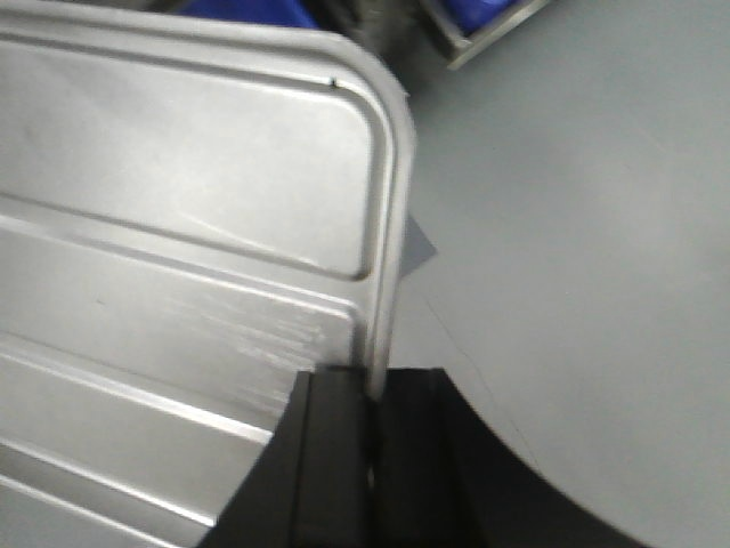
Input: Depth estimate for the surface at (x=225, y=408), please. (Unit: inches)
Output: Approximately 5.5 inches.
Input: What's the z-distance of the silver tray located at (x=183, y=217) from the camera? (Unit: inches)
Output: 4.7 inches, roughly.
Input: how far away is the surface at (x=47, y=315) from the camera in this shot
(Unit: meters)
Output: Close to 0.148 meters.
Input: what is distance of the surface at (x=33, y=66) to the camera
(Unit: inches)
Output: I'd say 5.1 inches.
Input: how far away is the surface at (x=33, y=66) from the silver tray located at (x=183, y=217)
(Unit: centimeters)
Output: 5.2 centimeters
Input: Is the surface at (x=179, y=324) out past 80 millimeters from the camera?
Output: yes
